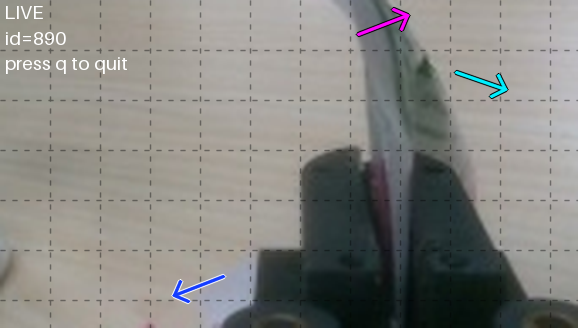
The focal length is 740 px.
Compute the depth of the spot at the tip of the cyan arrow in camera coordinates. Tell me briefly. 30.0cm or so.
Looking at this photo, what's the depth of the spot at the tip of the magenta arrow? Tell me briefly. Estimated at 37.1cm.
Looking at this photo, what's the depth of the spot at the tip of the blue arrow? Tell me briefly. Close to 25.9cm.
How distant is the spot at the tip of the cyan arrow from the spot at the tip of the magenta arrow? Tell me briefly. ~8.8cm
